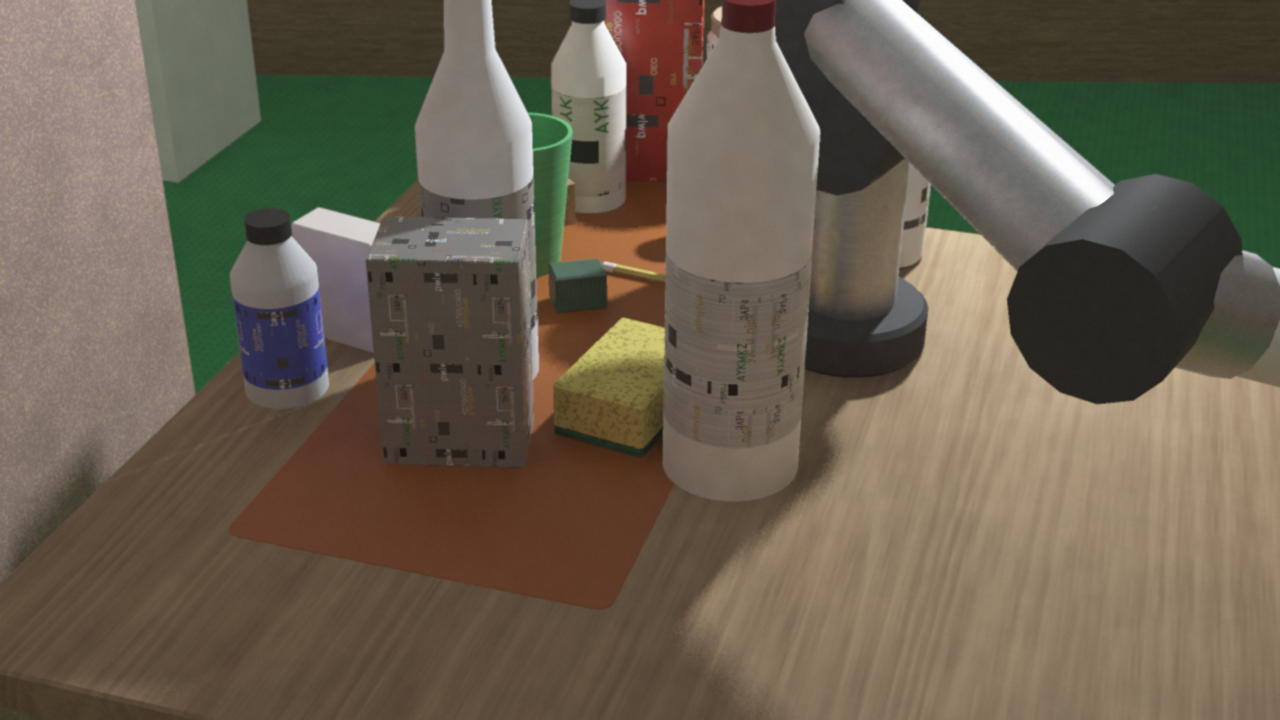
Between point x=627, y=184 and the box at x=452, y=340, how far is it?
46.5 cm.
Find out if the block at x=577, y=285 is farther than 200 cm from the camera
Yes or no?
No.
Tell me which of point x=627, y=184 and point x=718, y=336 sits nearer to the lens.
Point x=718, y=336.
